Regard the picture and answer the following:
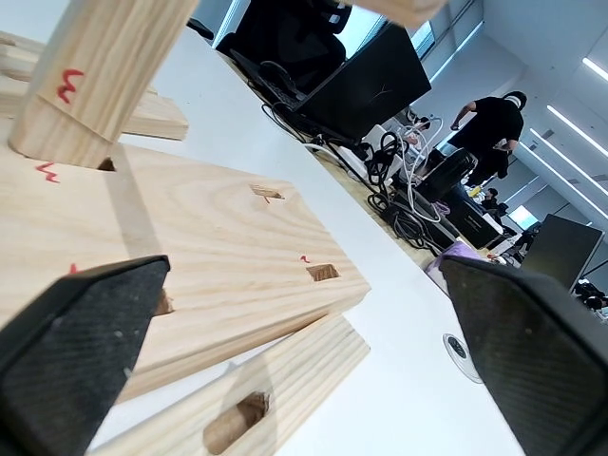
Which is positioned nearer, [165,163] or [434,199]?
[165,163]

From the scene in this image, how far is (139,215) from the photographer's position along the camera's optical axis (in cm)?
14.8

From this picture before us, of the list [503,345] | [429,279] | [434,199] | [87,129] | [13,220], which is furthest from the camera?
[434,199]

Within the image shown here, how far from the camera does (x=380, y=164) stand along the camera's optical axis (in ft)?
2.186

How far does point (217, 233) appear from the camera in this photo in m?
0.177

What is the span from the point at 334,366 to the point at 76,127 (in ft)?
0.608

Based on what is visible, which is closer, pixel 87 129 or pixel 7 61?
pixel 87 129

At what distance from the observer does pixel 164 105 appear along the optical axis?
25.3 cm

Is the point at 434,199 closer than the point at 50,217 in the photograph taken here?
No

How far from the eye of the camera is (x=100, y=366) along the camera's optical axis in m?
0.063

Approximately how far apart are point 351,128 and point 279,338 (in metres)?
0.698

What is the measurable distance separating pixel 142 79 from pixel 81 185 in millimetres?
59

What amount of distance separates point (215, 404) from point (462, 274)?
0.105 meters

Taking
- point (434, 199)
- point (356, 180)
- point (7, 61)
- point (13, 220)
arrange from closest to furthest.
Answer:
point (13, 220), point (7, 61), point (356, 180), point (434, 199)

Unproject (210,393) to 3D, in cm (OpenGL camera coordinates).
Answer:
(-3.8, -6.1, -11.9)

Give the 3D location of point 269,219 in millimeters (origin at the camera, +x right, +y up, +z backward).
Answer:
(-27, 20, -226)

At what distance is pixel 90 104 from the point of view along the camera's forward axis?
133 mm

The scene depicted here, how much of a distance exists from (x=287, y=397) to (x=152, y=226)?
109 millimetres

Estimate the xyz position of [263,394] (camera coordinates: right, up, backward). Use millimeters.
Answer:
(-19, -69, -134)

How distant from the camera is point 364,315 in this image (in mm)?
262

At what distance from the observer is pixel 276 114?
55.4cm

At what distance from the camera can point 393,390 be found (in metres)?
0.217

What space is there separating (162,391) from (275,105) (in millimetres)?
565
